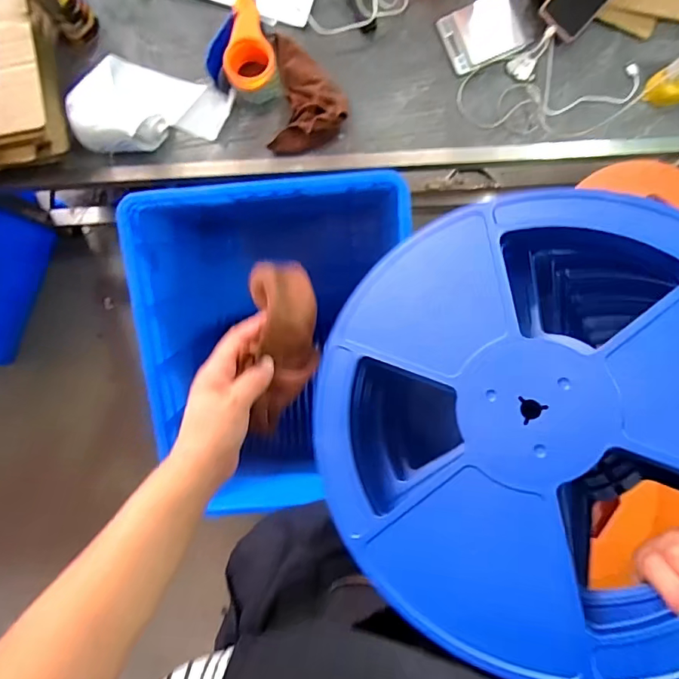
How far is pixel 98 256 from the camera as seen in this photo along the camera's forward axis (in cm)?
129.8

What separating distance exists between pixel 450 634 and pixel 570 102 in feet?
2.821

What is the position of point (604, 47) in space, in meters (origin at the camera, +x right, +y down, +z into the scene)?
(0.464, -0.511, 0.821)

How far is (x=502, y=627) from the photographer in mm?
295

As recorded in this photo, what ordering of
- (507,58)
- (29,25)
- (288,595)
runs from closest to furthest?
(288,595), (29,25), (507,58)

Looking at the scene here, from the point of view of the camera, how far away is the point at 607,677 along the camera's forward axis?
0.267 m

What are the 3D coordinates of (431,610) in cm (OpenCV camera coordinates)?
(6.2, 18.1, 31.4)

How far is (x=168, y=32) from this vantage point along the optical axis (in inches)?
32.25

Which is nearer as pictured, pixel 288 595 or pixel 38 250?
pixel 288 595

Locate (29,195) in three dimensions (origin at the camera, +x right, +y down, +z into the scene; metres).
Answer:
(-0.724, -0.335, 1.095)

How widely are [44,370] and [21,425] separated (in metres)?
0.232

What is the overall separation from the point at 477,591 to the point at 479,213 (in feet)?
0.889

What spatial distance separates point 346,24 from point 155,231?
1.662 feet

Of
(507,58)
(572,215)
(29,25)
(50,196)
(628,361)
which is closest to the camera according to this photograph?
(628,361)

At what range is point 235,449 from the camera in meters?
0.384

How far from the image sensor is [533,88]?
2.662 ft

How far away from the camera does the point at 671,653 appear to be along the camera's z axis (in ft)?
0.856

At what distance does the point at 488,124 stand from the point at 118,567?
0.841 metres

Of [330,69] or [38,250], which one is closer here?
[330,69]

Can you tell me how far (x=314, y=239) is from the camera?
3.931 ft

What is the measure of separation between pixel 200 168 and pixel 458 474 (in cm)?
77.4

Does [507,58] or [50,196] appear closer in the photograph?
[507,58]

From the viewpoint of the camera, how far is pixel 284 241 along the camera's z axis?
1.203 m
